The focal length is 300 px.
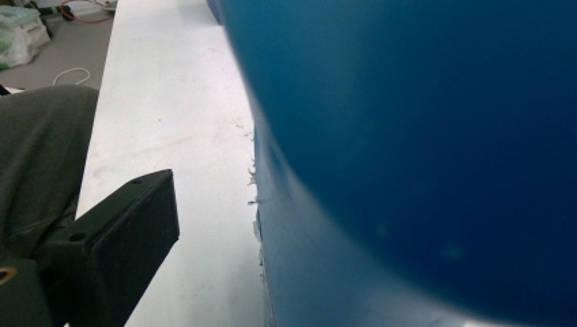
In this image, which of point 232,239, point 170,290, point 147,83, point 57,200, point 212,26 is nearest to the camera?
point 170,290

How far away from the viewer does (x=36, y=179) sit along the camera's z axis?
323mm

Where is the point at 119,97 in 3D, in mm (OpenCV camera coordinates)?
(-160, -62, 279)

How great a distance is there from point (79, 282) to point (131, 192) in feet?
0.081

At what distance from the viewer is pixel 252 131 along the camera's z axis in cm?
24.5

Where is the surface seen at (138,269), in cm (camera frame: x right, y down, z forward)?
(-3.7, 2.6, 7.2)

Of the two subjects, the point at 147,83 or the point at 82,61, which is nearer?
the point at 147,83

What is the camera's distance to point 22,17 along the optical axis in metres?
1.666

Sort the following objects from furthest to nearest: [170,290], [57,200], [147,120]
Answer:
[57,200] → [147,120] → [170,290]

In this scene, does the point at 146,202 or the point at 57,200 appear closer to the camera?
the point at 146,202

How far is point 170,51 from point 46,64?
1777mm

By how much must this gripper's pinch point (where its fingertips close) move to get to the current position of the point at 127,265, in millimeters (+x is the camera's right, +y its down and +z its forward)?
(-46, 17, -45)

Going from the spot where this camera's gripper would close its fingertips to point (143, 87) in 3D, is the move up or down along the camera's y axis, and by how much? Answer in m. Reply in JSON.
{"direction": "up", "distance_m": 0.080}

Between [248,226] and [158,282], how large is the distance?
0.057m

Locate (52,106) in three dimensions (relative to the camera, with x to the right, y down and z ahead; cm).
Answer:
(-27.4, -6.5, 34.0)

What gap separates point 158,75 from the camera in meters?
0.306

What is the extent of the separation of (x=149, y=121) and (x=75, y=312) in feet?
0.714

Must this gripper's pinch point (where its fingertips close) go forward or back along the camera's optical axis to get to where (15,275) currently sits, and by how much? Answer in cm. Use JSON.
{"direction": "back", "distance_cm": 5.8}

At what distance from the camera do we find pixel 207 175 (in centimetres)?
21.2

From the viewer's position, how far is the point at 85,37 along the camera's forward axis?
6.028 feet

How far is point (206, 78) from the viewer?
302 mm

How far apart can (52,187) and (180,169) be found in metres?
0.223

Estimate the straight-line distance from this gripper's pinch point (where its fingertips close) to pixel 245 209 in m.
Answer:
0.091

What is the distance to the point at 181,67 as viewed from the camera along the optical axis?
1.042 ft

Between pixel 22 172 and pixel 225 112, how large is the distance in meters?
0.243

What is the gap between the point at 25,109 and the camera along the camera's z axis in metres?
0.326

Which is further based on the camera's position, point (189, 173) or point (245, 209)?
point (189, 173)
